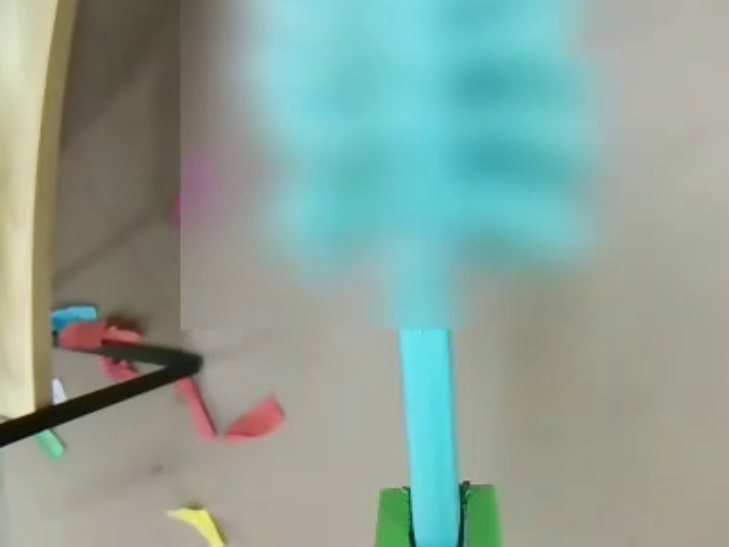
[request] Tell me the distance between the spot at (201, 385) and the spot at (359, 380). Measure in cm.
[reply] ~11.4 centimeters
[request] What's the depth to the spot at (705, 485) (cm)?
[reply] ~35.1 centimeters
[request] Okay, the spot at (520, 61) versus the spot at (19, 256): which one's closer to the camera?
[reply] the spot at (520, 61)
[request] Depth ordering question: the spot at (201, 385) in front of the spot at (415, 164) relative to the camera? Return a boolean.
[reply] false
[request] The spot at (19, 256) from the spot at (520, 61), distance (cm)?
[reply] ~25.9 centimeters
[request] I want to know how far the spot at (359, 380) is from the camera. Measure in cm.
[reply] ~40.9 centimeters
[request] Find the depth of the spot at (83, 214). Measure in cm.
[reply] ~46.5 centimeters
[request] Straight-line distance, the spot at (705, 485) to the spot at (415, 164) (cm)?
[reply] ~34.4 centimeters
